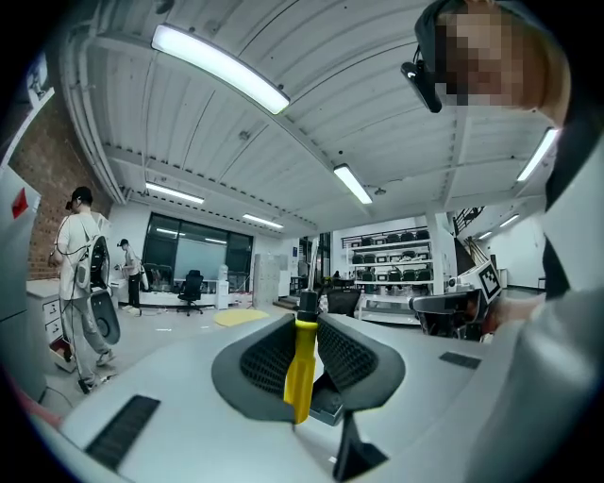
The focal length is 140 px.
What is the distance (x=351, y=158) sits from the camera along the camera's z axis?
199.7 cm

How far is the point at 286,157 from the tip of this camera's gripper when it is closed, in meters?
2.419

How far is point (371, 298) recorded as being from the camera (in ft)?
10.327

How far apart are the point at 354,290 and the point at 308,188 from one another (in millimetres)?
2174

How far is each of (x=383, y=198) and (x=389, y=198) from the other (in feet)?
0.461

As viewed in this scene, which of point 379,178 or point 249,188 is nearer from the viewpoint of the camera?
point 379,178

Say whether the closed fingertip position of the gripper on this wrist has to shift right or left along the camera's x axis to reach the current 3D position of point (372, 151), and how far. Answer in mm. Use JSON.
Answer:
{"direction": "right", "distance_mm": 987}

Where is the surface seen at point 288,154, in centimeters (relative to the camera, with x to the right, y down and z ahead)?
(-26.2, -138.3, 198.1)

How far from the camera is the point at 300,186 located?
2843 mm

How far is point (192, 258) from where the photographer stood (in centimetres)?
369.0

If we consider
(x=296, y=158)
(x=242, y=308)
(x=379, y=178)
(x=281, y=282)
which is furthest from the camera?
(x=281, y=282)

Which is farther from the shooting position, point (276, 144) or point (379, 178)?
point (379, 178)

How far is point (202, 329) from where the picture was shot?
2.220 metres

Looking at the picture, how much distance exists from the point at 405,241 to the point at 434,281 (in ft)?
3.601

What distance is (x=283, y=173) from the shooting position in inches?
95.77

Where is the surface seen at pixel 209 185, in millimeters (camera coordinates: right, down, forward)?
(-1942, -1190, 2473)

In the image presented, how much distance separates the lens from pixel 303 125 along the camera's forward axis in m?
1.485

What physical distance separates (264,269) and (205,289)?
2107 millimetres

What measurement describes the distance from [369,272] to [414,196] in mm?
2138

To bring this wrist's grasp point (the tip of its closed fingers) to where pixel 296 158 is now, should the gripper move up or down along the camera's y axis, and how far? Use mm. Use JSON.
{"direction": "up", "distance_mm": 1406}

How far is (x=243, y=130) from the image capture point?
4.935 ft

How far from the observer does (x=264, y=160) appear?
2.105m

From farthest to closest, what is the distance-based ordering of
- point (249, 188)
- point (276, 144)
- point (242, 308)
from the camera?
1. point (242, 308)
2. point (249, 188)
3. point (276, 144)

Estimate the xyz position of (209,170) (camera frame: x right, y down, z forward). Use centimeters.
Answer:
(-178.4, -137.7, 220.6)

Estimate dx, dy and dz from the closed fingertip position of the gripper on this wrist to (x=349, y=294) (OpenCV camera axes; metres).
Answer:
(0.658, 0.718, 1.910)

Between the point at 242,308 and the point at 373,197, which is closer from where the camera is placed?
the point at 373,197

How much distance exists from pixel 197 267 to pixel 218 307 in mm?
1373
